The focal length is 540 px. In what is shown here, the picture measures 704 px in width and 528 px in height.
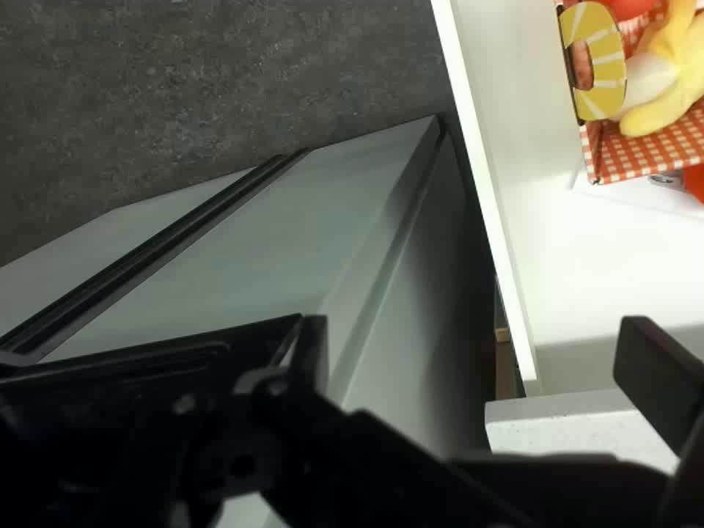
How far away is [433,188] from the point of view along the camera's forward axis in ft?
2.872

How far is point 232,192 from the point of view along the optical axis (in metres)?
0.942

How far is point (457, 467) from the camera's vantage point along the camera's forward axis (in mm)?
93

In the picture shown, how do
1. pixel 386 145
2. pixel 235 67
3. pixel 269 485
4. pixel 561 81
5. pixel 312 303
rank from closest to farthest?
pixel 269 485, pixel 312 303, pixel 561 81, pixel 386 145, pixel 235 67

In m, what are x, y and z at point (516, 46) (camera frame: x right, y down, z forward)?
(0.148, -0.196, 0.480)

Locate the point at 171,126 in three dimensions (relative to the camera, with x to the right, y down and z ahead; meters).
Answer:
(-0.466, -0.356, 1.404)

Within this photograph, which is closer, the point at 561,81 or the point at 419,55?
the point at 561,81

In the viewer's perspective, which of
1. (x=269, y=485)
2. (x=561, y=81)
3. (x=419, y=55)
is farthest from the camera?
(x=419, y=55)

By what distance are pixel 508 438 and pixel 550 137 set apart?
0.909ft

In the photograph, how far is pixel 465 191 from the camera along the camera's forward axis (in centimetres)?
128.0

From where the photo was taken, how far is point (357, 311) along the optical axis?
1.472 ft

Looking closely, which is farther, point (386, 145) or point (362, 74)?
point (362, 74)

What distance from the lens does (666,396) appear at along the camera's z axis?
13.1 centimetres

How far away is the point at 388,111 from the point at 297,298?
0.921 m

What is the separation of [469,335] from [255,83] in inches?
32.11

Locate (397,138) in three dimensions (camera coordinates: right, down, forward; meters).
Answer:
(0.086, -0.236, 1.014)

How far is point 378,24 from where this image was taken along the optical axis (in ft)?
3.860

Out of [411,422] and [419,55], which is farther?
[419,55]

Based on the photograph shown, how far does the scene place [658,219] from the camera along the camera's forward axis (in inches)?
19.90

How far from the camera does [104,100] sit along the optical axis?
1.425 metres

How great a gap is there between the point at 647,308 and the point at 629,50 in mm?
257

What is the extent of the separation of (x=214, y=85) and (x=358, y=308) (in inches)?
41.58

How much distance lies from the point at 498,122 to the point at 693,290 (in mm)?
257
